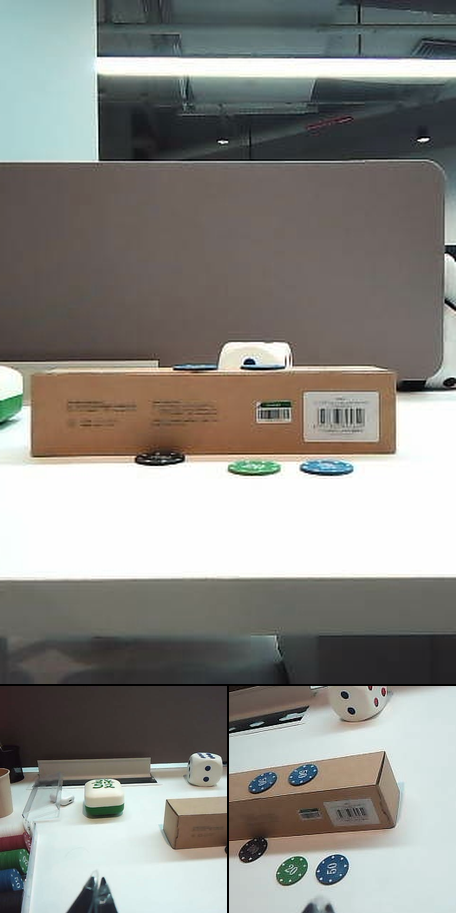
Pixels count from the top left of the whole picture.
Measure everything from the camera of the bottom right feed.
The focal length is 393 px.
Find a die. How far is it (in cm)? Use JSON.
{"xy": [359, 690], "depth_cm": 66.4}
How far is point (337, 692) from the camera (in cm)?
68.7
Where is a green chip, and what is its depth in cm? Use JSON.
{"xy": [291, 871], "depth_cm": 45.9}
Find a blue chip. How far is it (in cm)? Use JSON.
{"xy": [332, 868], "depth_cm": 44.0}
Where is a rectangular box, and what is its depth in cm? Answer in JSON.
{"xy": [283, 799], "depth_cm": 47.6}
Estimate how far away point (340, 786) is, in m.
0.449
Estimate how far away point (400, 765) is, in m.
0.560
